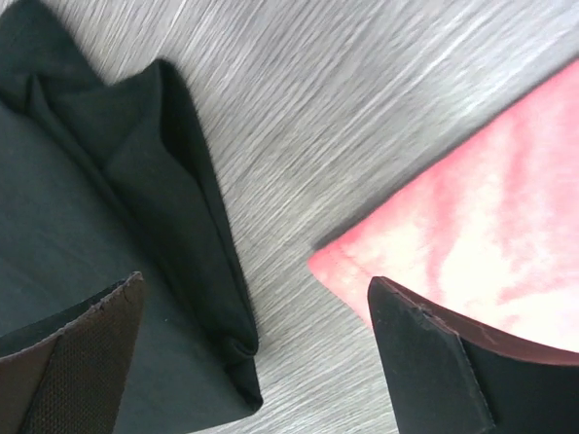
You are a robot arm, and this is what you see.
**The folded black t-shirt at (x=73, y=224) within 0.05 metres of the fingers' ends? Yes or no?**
no

